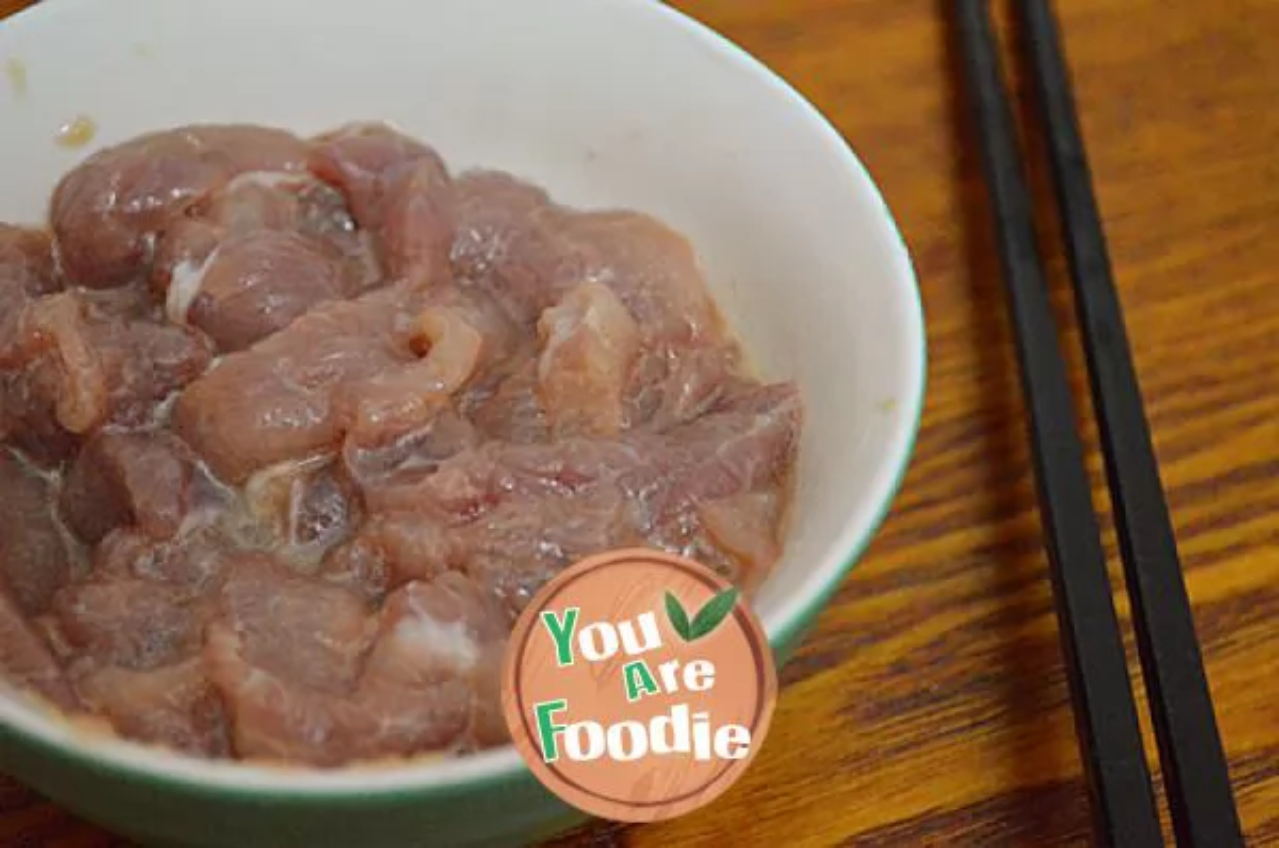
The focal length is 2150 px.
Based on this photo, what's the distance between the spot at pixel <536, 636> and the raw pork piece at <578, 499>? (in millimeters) 23 mm.
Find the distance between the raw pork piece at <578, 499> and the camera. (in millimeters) 246 mm.
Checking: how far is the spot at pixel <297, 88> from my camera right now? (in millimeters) 307 mm.
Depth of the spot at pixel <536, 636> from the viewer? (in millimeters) 228 mm.
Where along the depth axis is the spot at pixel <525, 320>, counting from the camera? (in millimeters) 276 mm.
